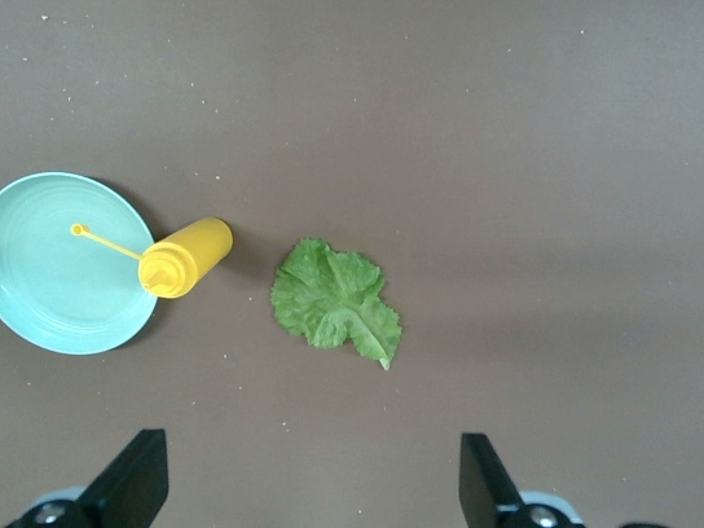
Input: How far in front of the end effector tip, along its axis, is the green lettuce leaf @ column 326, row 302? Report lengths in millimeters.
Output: 383 millimeters
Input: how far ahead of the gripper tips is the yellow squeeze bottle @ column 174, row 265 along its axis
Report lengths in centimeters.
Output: 23.7 centimeters
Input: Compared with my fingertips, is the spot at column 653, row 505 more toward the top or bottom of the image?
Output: bottom
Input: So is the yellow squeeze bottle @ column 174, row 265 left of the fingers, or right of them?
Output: left
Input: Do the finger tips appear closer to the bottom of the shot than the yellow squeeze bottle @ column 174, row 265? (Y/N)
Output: Y
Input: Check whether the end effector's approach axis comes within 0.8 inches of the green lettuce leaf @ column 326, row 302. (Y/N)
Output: N
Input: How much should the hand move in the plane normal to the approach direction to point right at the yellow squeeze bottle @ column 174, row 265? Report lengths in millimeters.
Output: 127 millimeters to the left, then 30 millimeters up
